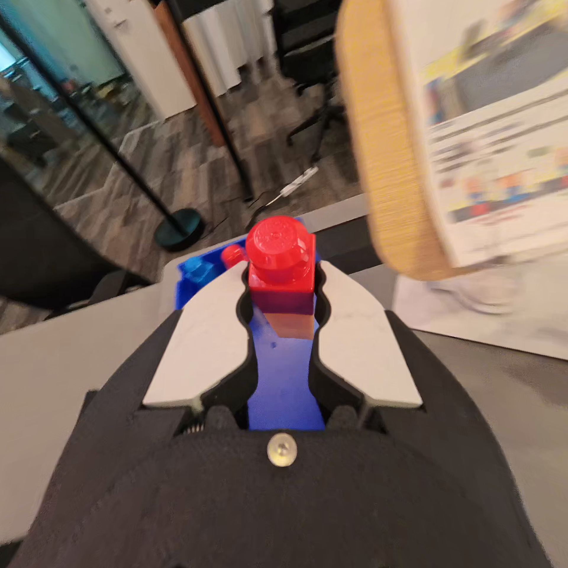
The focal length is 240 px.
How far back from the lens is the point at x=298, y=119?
It's about 2276 millimeters away.

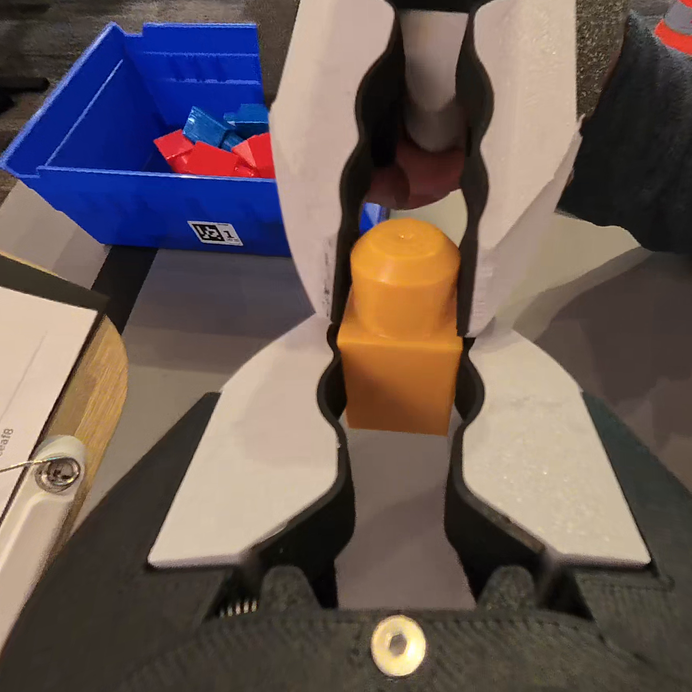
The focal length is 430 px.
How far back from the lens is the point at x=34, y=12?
It's about 2368 millimeters away.

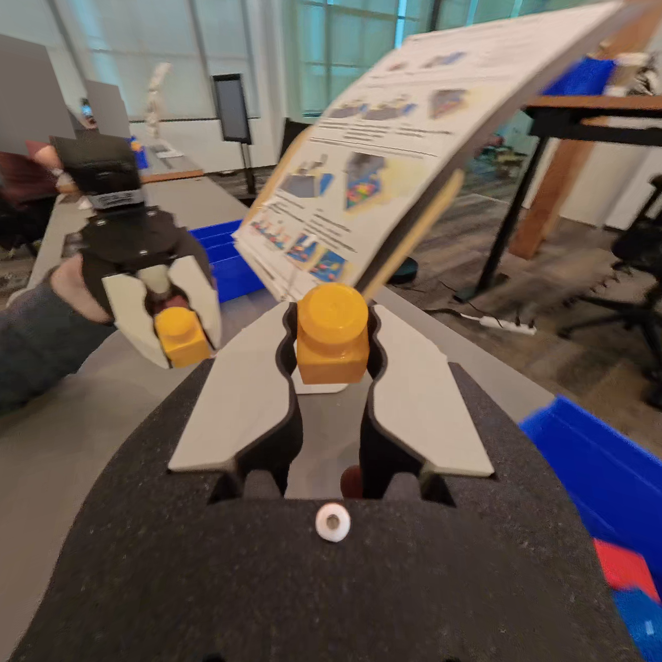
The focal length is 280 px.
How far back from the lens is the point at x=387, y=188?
It's about 295 millimeters away.

